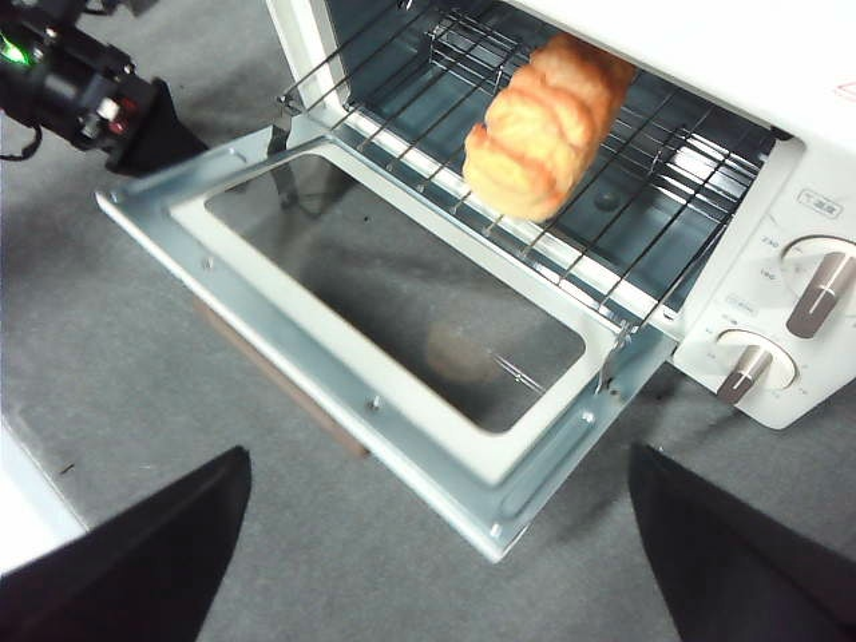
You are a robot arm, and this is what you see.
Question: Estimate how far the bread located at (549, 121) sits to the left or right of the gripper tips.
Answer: 2.2 inches to the right.

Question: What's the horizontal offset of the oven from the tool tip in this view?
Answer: 0.9 inches to the right.

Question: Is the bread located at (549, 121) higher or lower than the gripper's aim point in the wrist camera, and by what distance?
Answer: 2.2 inches up.

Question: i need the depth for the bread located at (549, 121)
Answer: Around 12.0 inches.

